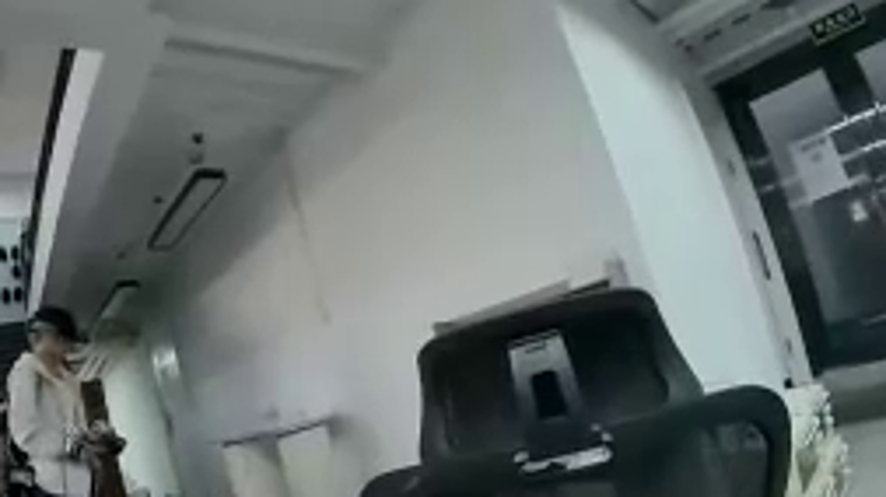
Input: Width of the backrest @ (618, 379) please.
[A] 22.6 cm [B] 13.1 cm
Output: [B] 13.1 cm
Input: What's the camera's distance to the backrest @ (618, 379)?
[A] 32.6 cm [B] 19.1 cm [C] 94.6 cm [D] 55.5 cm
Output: [D] 55.5 cm
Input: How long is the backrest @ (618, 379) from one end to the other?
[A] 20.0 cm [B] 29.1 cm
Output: [B] 29.1 cm
